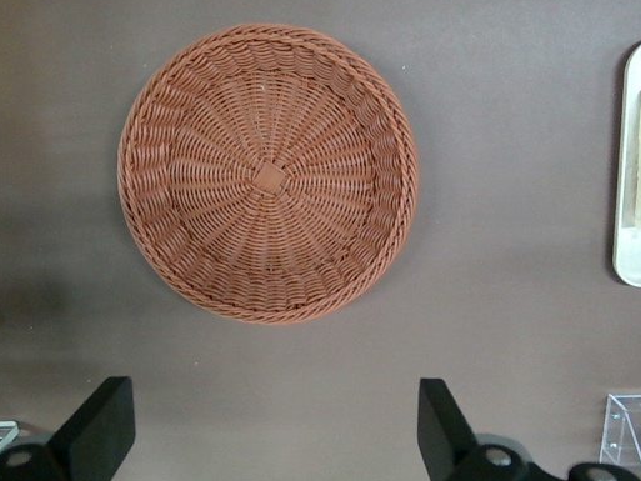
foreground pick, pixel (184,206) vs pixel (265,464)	pixel (184,206)
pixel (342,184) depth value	20.1 inches
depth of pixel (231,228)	20.7 inches
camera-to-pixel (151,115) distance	18.6 inches
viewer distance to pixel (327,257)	21.0 inches
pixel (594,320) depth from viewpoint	22.3 inches
